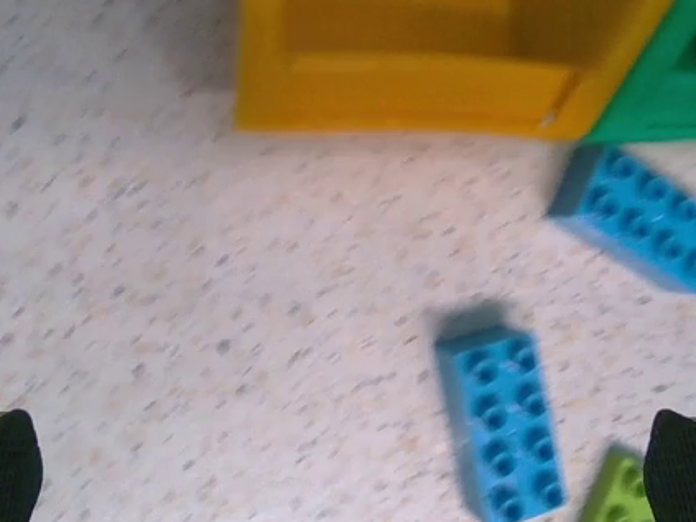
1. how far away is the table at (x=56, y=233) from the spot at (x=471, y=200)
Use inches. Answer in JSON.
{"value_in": 5.7}
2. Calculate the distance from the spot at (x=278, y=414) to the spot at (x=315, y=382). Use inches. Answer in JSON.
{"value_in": 0.6}
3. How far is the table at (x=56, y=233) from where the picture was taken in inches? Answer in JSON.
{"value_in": 7.9}
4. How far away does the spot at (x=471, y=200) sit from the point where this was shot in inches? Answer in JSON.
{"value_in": 9.4}
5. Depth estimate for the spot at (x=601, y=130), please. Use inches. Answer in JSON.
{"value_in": 8.5}
